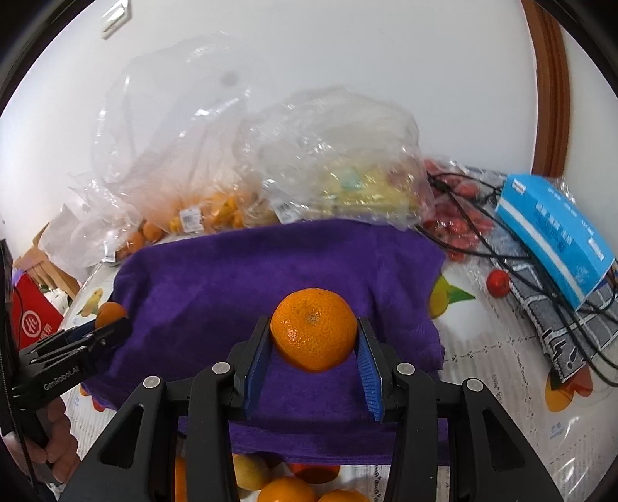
What's the range from the camera to point [184, 338]?
0.199 metres

Verify: point [170, 104] has smaller depth from the camera than point [310, 158].
nope

Point [280, 270] closer than 0.13 metres to the lens?
nope

Looking at this photo, what's the depth of point [303, 187]?
0.241 metres

What is the Euclidean distance between point [170, 104] and point [126, 267]?
0.295 metres

Which has the lower depth value, point [200, 317] or point [126, 267]?
point [200, 317]

How far would I have to move to get from point [280, 270] to point [200, 317] in a straight line?
0.097 metres

